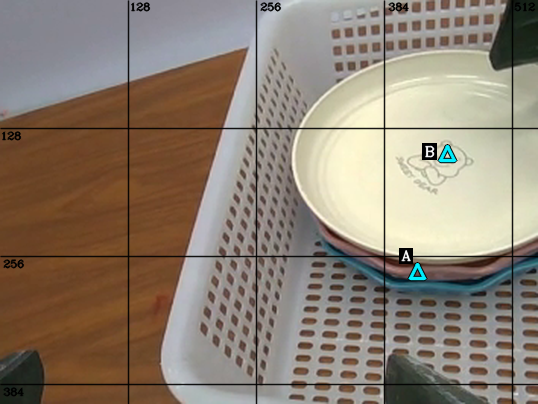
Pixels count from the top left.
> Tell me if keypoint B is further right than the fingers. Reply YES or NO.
YES
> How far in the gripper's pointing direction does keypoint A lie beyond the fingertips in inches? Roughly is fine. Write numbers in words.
six inches
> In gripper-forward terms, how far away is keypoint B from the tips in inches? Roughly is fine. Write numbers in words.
ten inches
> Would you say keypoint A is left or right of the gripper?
right
